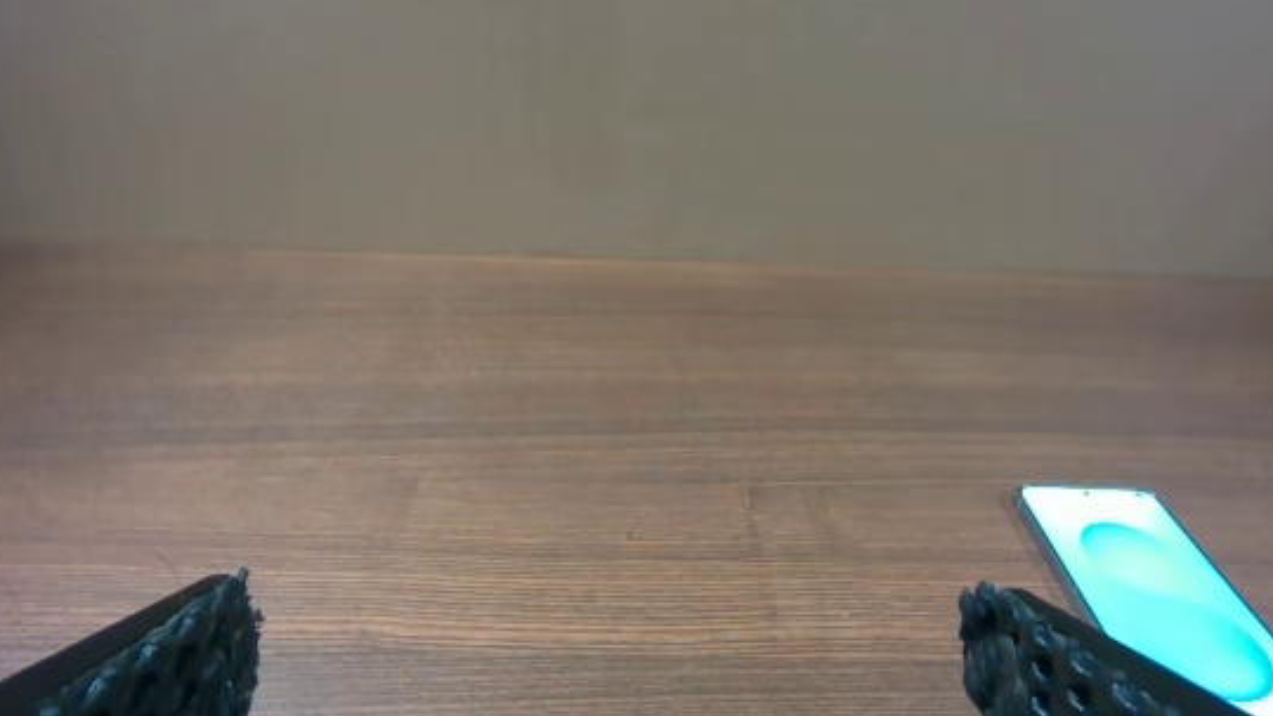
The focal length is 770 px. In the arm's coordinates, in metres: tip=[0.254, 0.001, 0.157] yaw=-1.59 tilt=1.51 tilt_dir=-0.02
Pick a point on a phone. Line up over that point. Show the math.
Phone: pixel (1149, 584)
Spot straight below the gripper: below the picture
Error right in the picture: about 0.236 m
Error up in the picture: about 0.173 m
Picture right, in the arm's axes = (cos(yaw), sin(yaw)) = (cos(-1.59), sin(-1.59)) = (-0.019, -1.000)
Picture up, in the arm's axes = (-sin(yaw), cos(yaw)) = (1.000, -0.019)
Move = error right * picture right + error up * picture up = 0.236 * (-0.019, -1.000) + 0.173 * (1.000, -0.019) = (0.169, -0.239) m
Goal = tip + move = (0.254, 0.001) + (0.169, -0.239) = (0.423, -0.238) m
Length of the move = sqrt(0.169^2 + (-0.239)^2) = 0.293 m
Lined up to begin with (within 0.02 m)? 0.293 >= 0.02, so no
